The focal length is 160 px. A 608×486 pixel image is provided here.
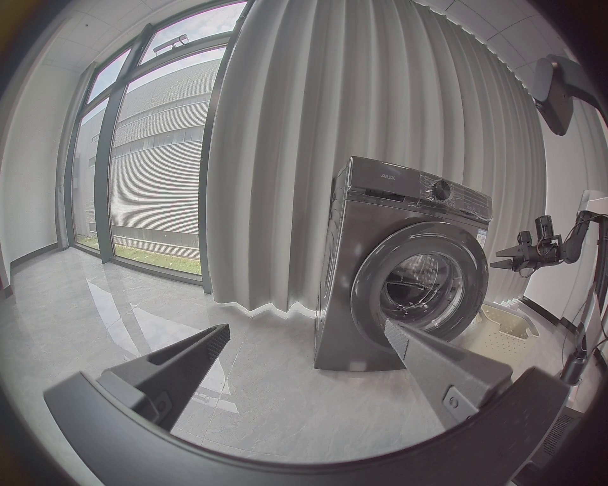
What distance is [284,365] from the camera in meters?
0.634

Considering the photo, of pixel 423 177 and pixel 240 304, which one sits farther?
pixel 240 304

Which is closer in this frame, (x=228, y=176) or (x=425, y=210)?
(x=425, y=210)

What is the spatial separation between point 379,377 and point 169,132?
81.33 inches

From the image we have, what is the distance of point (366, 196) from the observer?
0.427 m

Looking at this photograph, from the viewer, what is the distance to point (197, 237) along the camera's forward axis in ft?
3.713

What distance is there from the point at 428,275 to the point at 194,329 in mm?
1132

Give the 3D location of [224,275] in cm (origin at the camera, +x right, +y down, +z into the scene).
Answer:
(-47.5, 19.7, 93.3)

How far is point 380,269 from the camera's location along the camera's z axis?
456 mm

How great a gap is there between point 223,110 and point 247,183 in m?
0.441

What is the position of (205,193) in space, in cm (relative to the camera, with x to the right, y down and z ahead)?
(-57.6, -29.4, 86.7)

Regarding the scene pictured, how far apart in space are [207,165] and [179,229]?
24.90 inches

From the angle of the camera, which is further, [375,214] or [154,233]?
[154,233]

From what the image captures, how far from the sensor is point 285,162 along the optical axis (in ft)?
2.531

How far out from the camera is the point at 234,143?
2.458 ft

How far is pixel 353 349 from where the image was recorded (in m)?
0.564

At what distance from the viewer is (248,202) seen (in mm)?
794
